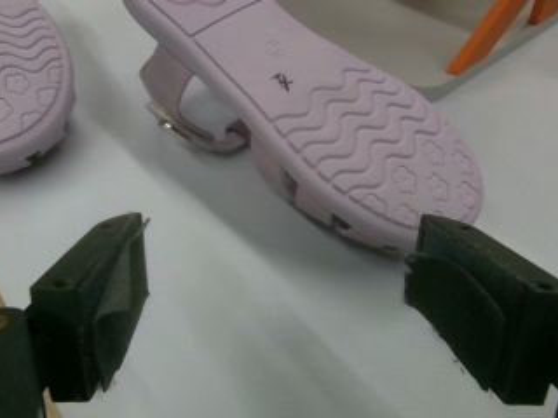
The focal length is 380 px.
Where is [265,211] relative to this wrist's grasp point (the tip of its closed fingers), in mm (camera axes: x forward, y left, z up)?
(66, 5, 5)

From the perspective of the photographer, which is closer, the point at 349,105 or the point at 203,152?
the point at 349,105

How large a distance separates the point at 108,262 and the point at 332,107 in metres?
0.103

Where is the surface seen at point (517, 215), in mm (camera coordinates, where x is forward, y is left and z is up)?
(192, -113, -3)

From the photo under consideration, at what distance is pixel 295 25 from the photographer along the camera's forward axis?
6.28 inches

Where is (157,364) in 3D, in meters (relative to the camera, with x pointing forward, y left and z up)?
(0.132, 0.043, -0.056)

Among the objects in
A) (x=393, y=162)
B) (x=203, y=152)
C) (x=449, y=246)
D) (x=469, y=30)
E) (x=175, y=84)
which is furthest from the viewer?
(x=469, y=30)

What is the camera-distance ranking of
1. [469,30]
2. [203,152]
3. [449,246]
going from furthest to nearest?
[469,30]
[203,152]
[449,246]

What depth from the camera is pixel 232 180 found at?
188 mm

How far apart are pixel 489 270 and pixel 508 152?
0.170 m

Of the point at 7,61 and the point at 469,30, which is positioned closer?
the point at 7,61

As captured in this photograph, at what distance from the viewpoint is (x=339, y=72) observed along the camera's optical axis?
0.153m

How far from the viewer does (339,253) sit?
169 mm

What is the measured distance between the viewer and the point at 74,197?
0.171 meters

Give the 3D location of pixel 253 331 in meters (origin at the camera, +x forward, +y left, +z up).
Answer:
(0.143, 0.010, -0.047)

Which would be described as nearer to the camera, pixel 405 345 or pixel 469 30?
pixel 405 345

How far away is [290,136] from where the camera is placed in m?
0.138

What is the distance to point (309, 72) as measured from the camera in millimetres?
150

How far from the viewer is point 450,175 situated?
14.9cm

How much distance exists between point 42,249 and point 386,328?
0.145 m

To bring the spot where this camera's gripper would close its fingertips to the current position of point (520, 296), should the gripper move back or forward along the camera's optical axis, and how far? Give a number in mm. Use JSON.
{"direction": "back", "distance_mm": 42}

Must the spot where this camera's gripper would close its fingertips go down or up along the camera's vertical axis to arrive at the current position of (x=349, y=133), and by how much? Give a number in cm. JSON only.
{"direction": "up", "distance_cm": 3.4}

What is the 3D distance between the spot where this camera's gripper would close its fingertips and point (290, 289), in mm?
51

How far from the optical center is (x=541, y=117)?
241 millimetres

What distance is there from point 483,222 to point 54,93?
0.681ft

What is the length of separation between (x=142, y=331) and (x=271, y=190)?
8.7cm

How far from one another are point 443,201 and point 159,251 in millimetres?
114
